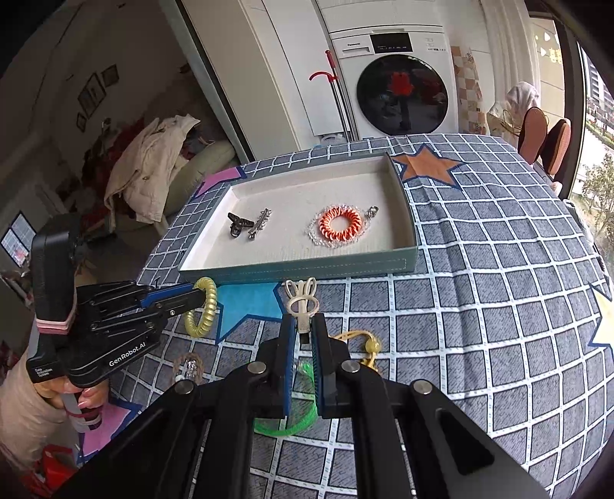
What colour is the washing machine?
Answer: The washing machine is white with a dark door.
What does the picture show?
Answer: A gripper works over a table with a checked, star-patterned cloth, where hair accessories lie in and around a shallow tray, while a hand holds another black device at the left and a washing machine stands behind.
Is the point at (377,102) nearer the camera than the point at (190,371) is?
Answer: Nope.
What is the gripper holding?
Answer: A cream hair clip
